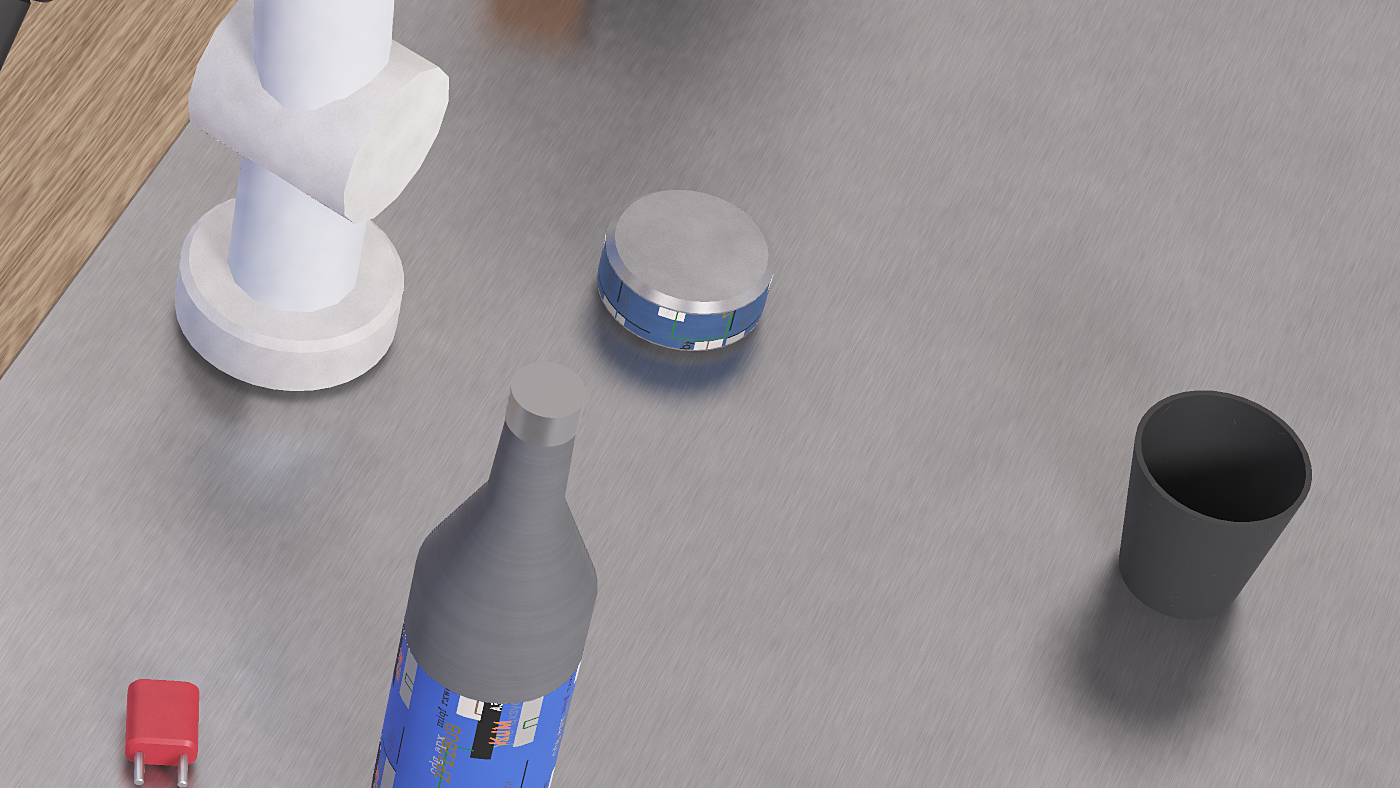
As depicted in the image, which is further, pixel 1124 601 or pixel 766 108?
pixel 766 108

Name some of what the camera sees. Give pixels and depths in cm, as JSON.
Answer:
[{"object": "plug", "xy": [162, 726], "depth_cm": 198.1}, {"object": "can", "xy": [685, 270], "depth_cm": 220.6}]

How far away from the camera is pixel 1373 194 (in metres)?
2.385

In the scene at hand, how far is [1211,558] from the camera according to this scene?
2.110m

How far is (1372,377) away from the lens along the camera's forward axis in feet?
7.515

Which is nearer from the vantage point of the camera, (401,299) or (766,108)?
(401,299)

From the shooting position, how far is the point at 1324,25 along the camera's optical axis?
247.2 cm

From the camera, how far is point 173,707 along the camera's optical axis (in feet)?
6.525

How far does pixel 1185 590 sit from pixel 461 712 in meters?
0.431

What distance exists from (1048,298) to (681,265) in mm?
203

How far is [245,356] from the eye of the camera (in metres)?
2.135

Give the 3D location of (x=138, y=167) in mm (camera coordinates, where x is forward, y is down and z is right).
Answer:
(3381, -170, -422)

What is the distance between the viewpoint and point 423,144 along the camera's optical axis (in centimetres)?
209.9

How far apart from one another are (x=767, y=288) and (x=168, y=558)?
0.340 meters

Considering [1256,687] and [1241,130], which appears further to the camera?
[1241,130]

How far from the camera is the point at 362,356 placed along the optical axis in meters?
2.153

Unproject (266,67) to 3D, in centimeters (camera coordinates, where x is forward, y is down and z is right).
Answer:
(203.4, -14.8, -19.6)

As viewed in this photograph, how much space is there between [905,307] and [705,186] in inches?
4.86
